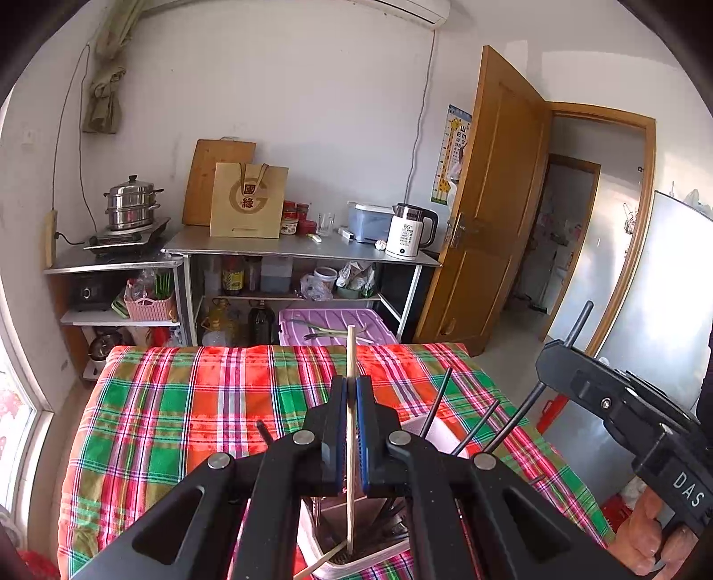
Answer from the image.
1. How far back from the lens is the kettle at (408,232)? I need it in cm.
Roughly 112.8 cm.
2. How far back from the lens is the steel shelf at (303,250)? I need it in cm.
Roughly 106.9 cm.
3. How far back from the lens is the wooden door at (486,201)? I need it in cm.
Roughly 121.2 cm.
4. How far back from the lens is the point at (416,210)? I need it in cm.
Roughly 110.4 cm.
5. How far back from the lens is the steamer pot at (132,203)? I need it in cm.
Roughly 77.3 cm.
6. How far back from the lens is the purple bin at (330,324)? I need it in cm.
Roughly 134.7 cm.
